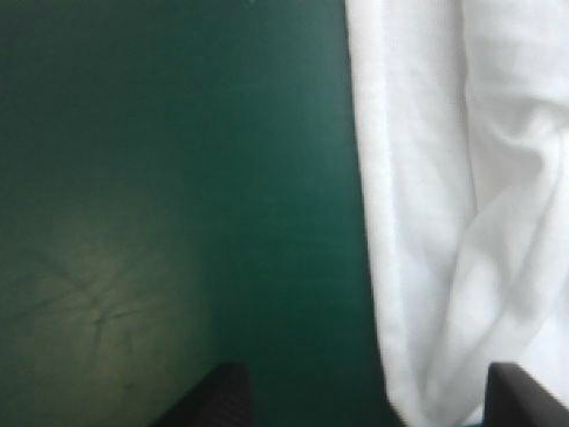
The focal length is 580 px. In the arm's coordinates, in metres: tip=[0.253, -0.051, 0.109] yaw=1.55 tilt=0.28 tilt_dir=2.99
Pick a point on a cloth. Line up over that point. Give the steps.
Cloth: at (552, 145)
Spot straight below the gripper: (368, 368)
Offset right in the picture ≈ 0.046 m
Offset up in the picture ≈ 0.054 m
Picture right, in the arm's axes = (cos(yaw), sin(yaw)) = (cos(1.55), sin(1.55)) = (0.021, 1.000)
Picture up, in the arm's axes = (-sin(yaw), cos(yaw)) = (-1.000, 0.021)
Move = offset right × picture right + offset up × picture up = 0.046 × (0.021, 1.000) + 0.054 × (-1.000, 0.021) = (-0.053, 0.047) m
New position = tip + move = (0.253, -0.051) + (-0.053, 0.047) = (0.200, -0.004) m
Distance to move = √((-0.053)² + 0.047²) = 0.071 m
Lined up before moving (within 0.02 m)? 0.071 ≥ 0.02, so no
